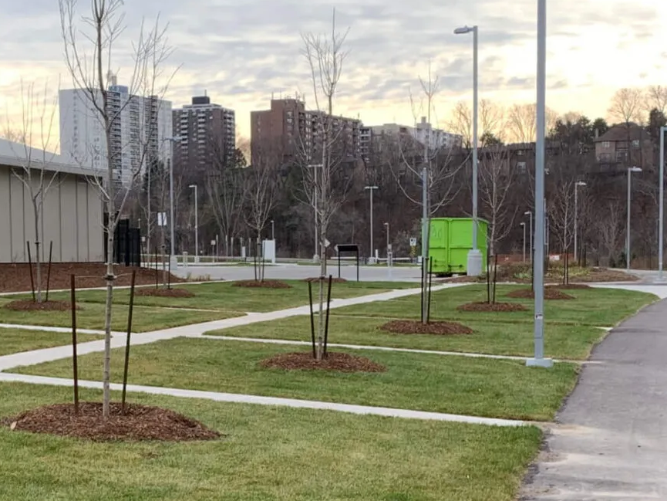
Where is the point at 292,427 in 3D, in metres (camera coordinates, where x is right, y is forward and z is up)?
(-0.42, 11.71, -1.79)

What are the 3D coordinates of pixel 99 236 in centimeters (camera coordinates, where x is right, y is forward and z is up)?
(-1040, 5082, 60)

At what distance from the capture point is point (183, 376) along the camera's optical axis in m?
15.5

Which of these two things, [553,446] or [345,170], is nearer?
[553,446]

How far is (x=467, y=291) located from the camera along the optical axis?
3906 cm

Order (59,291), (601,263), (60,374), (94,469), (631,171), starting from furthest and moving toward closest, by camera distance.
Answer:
(601,263) > (631,171) > (59,291) > (60,374) > (94,469)

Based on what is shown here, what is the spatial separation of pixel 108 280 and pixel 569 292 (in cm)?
3089

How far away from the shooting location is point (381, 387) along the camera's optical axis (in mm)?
15104

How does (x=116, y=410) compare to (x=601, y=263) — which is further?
(x=601, y=263)

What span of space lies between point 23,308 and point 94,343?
24.0 ft

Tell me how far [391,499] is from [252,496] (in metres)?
1.06

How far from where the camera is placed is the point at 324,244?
26.9 meters

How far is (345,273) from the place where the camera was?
57.1 meters

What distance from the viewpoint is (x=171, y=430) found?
10807mm

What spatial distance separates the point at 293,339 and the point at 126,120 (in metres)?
9.93

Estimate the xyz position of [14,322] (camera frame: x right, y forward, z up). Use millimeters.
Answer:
(-6310, 22435, -1419)

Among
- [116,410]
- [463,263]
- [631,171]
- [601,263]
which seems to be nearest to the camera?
[116,410]

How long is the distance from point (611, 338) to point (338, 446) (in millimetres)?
14851

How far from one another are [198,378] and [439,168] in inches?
1625

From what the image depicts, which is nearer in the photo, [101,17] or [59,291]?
[101,17]

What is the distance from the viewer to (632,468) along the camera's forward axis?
10863 millimetres

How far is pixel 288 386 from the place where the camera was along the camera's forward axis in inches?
586

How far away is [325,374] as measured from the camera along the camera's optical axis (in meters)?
16.2
